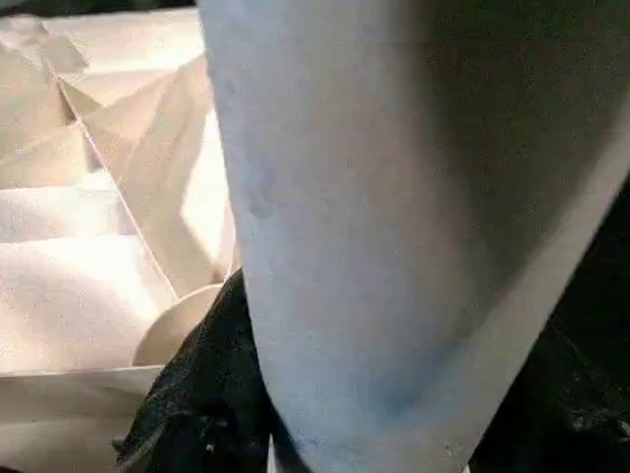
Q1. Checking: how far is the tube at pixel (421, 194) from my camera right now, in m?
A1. 0.042 m

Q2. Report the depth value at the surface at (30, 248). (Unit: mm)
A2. 254 mm

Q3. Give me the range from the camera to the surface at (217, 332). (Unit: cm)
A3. 8.1 cm

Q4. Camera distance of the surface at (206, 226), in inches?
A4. 10.4 in

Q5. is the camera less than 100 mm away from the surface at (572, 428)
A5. Yep

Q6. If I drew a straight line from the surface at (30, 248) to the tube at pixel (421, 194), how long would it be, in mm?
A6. 272 mm

